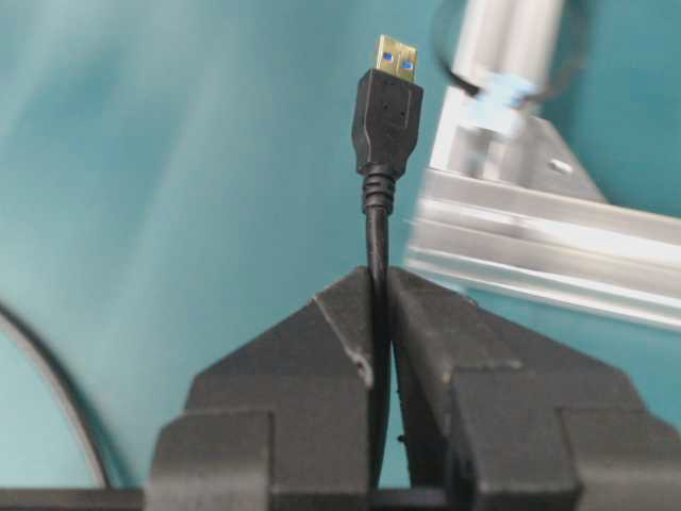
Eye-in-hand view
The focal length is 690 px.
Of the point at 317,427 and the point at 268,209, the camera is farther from the point at 268,209.
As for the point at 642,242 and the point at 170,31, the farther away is the point at 170,31.
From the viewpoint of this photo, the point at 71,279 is 24.9cm away.
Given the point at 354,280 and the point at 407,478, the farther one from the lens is the point at 407,478.
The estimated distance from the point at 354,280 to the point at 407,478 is 11.6cm.
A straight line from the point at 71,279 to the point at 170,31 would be 10.8cm long.
